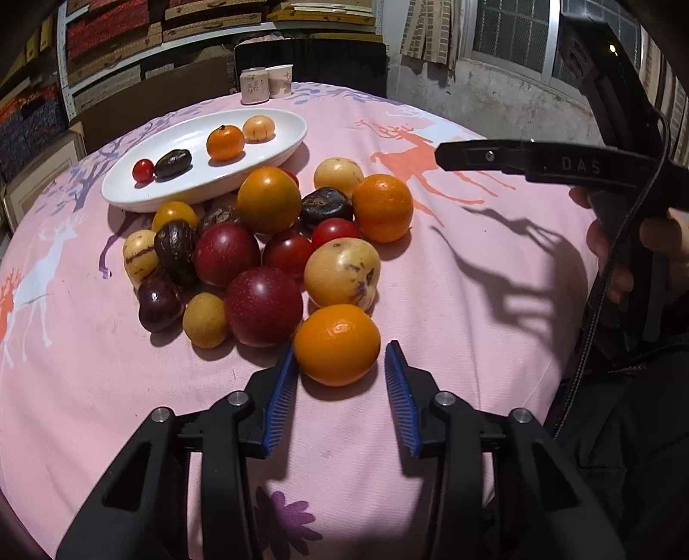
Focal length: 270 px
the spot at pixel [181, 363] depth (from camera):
5 in
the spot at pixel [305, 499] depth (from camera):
3 in
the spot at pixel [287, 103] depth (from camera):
18 in
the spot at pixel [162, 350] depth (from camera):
5 in
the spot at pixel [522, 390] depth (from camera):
4 in
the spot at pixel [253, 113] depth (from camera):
13 in
